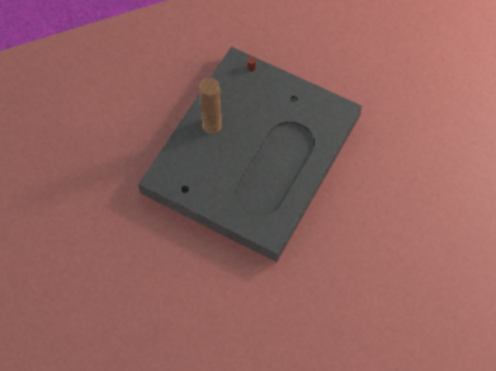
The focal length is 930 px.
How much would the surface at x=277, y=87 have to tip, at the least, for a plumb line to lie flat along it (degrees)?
90
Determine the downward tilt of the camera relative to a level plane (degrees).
64
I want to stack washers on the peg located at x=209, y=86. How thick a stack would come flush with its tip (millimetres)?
63
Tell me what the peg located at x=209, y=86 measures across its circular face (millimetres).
16
